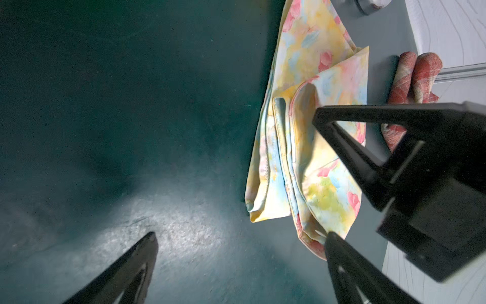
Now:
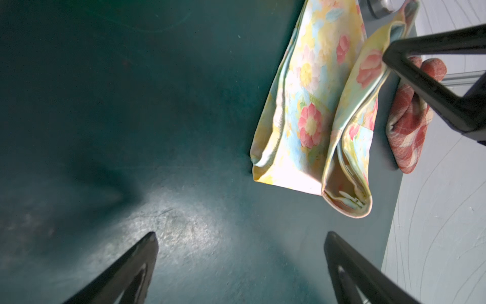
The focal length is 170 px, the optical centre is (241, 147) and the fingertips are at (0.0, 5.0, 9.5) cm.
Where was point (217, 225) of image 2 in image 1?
[196, 231]
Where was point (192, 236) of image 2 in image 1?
[169, 244]
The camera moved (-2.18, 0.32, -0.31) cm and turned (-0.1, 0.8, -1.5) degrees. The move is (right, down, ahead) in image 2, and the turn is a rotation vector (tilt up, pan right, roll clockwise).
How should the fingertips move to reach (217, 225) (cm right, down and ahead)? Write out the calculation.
In image 1: (196, 231)
Lens distortion: small
Without the rotation = (196, 231) rotated by (0.1, -0.8, 1.5) degrees = (191, 230)
Disparity in x = 191 - 217 = -26 px
Pixels from centre = 191 - 241 = -50 px
Depth = (focal length * move right - pixels from centre * move ahead) / disparity = (170 * (-2.18) - (-50) * (-0.31)) / (-26) = (-370.6 - 15.5) / (-26) = -386.1 / (-26) = 14.9 cm
Right of the camera ≈ -2.1 cm
Down from the camera ≈ 6.3 cm
Offset = (right, down, depth) - fingertips = (-2.1, 6.3, 14.9) - (0.0, 5.0, 9.5) = (-2.1, 1.3, 5.4) cm
If I closed now, would that point be between the fingertips? no
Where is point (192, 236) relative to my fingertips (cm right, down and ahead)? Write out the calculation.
In image 1: (169, 244)
Lens distortion: small
Without the rotation = (169, 244) rotated by (0.1, -0.8, 1.5) degrees = (164, 242)
Disparity in x = 164 - 192 = -28 px
Pixels from centre = 164 - 241 = -77 px
Depth = (focal length * move right - pixels from centre * move ahead) / disparity = (170 * (-2.18) - (-77) * (-0.31)) / (-28) = (-370.6 - 23.87) / (-28) = -394.47 / (-28) = 14.1 cm
Right of the camera ≈ -4.1 cm
Down from the camera ≈ 6.9 cm
Offset = (right, down, depth) - fingertips = (-4.1, 6.9, 14.1) - (0.0, 5.0, 9.5) = (-4.1, 1.9, 4.6) cm
If I closed now, would that point be between the fingertips? no
